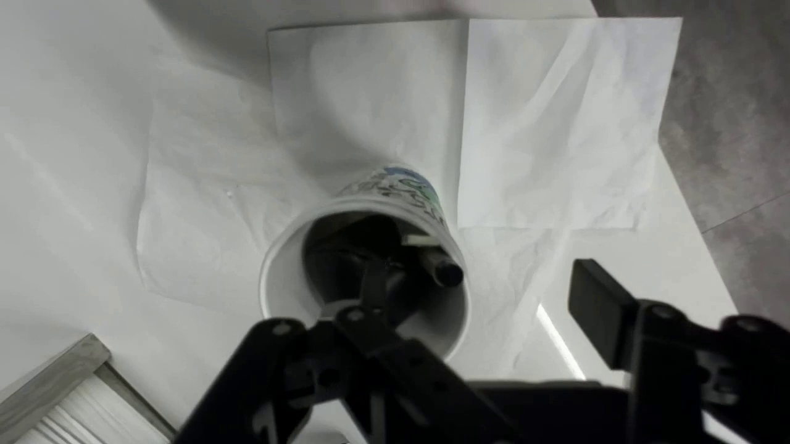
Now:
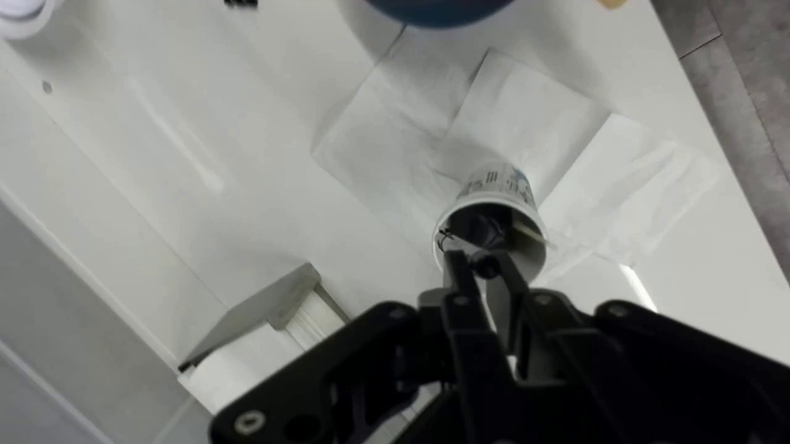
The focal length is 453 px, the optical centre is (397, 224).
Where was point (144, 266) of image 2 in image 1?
out of view
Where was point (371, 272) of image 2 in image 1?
[187, 347]
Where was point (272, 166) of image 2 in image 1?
[17, 183]
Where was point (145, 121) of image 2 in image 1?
out of view
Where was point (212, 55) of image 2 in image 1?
out of view
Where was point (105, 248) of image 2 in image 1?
out of view
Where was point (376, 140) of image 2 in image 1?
[176, 143]
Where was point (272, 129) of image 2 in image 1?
[11, 123]
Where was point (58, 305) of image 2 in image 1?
out of view
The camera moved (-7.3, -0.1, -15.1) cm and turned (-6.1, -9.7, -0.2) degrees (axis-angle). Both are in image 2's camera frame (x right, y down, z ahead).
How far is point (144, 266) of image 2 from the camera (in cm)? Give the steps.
Match in image 1: out of view, so can't triangulate
Depth ≈ 63.6 cm
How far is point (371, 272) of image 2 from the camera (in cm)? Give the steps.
Match in image 1: (187, 347)
Lens distortion: small
With the camera's turn undone = (187, 347) rotated by (6.1, 9.7, 0.2) degrees = (277, 290)
Disparity in x = 277 − 371 = -94 px
Pixels from centre = 277 − 397 = -120 px
Depth = (focal length × move right − pixels from centre × move ahead) ÷ disparity = (453 × (-7.3) − (-120) × (-15.1)) ÷ (-94) = (-3306.9 − 1812) ÷ (-94) = -5118.9 ÷ (-94) = 54.5 cm
